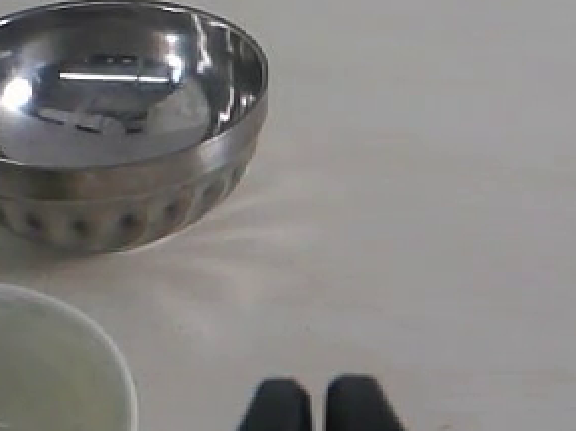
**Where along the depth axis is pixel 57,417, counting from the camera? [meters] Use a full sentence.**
Seen from the camera, pixel 57,417 lies at a depth of 0.313 m.

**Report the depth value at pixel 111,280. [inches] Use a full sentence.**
The z-distance from the camera to pixel 111,280 is 15.7 in.

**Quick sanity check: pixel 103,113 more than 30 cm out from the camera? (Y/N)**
Y

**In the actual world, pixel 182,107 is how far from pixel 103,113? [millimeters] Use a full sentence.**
The real-world distance between pixel 182,107 and pixel 103,113 is approximately 34 mm.

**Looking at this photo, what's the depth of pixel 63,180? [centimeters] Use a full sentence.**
Relative to the camera, pixel 63,180 sits at a depth of 34.5 cm.

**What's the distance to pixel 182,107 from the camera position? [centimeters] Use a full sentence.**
Pixel 182,107 appears at a camera distance of 44.1 cm.

